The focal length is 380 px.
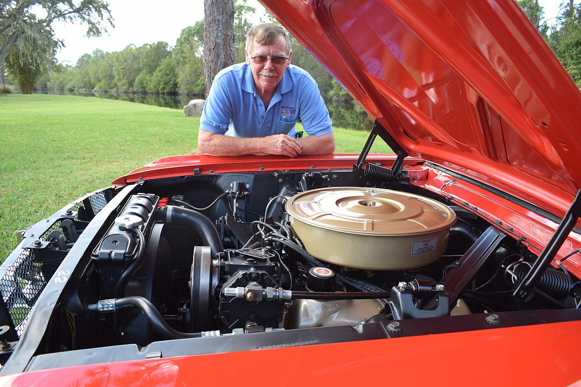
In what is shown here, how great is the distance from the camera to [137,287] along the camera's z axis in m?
1.33

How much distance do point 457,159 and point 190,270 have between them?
1.48m

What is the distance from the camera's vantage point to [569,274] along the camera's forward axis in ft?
4.22

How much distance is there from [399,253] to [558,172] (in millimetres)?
559

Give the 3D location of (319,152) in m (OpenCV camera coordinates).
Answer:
(0.21, -0.30, 2.81)

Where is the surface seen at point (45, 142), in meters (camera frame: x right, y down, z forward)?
(-5.73, -1.20, 8.99)

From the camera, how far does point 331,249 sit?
1.37 metres

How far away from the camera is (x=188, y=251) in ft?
6.66

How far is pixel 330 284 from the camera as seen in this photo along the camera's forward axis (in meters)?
1.29

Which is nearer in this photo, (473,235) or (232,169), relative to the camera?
(473,235)

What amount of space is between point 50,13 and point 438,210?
2297cm

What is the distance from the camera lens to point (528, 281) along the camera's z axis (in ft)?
3.85

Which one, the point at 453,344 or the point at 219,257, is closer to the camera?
the point at 453,344

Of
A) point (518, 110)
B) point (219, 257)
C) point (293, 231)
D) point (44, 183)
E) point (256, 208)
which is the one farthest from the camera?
point (44, 183)

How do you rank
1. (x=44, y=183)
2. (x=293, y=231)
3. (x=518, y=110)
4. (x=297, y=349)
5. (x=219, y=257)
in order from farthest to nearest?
(x=44, y=183)
(x=293, y=231)
(x=219, y=257)
(x=518, y=110)
(x=297, y=349)

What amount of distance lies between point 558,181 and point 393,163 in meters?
1.27

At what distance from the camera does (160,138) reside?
10.4 meters

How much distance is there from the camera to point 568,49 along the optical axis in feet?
34.4

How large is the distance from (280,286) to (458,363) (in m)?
0.61

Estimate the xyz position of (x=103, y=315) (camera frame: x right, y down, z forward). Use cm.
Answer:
(-60, 39, 123)

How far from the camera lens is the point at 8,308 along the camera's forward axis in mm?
1109

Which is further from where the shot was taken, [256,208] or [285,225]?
[256,208]

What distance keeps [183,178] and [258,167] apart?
454 mm
